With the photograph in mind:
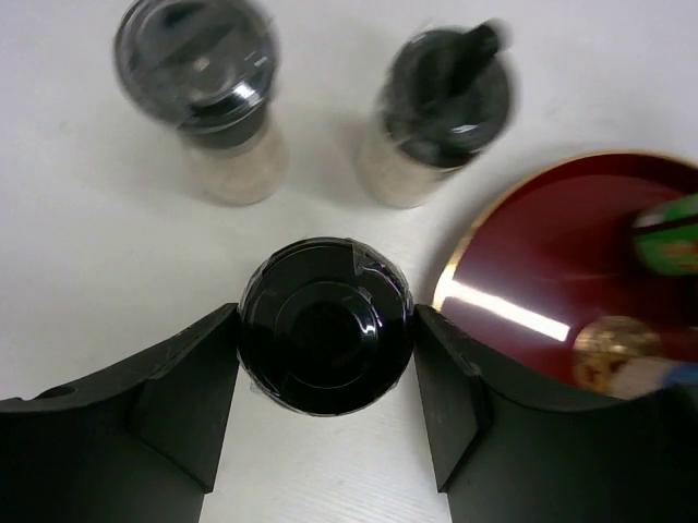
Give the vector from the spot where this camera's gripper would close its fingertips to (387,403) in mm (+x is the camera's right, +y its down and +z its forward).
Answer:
(36, 76, 138)

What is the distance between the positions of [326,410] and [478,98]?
152 mm

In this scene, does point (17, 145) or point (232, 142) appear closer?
point (232, 142)

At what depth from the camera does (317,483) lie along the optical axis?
278 millimetres

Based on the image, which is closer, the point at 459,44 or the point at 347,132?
the point at 459,44

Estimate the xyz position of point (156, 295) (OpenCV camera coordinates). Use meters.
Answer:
(-0.122, 0.019, 0.280)

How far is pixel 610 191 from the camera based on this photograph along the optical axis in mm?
314

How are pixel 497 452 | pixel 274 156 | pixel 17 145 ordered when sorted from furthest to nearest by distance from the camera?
pixel 17 145 > pixel 274 156 > pixel 497 452

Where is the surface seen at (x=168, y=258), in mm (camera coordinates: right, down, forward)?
(-115, -6, 282)

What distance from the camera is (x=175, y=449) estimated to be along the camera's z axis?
9.0cm

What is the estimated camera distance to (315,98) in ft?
0.987

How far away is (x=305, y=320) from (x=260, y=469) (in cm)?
18.8

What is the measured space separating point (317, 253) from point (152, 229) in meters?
0.190

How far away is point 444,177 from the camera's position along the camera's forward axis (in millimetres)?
231

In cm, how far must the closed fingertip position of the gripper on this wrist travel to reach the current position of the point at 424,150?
9.8

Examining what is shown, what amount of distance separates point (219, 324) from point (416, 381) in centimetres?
19.9

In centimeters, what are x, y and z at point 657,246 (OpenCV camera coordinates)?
(20.9, -1.4, 27.8)

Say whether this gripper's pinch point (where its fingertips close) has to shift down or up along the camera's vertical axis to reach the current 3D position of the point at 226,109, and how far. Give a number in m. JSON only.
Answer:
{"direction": "up", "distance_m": 0.077}

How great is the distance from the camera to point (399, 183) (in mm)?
249

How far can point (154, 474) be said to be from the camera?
80mm

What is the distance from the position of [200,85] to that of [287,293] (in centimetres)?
9.0

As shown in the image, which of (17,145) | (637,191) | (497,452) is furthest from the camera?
(637,191)

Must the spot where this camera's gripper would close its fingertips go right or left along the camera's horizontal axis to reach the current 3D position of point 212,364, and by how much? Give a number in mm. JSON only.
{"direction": "left", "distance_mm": 30}

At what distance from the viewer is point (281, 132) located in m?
0.296

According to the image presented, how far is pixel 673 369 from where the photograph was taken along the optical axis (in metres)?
0.269

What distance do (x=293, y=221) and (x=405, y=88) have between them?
12.8 cm

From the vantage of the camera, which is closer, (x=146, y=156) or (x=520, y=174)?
(x=146, y=156)
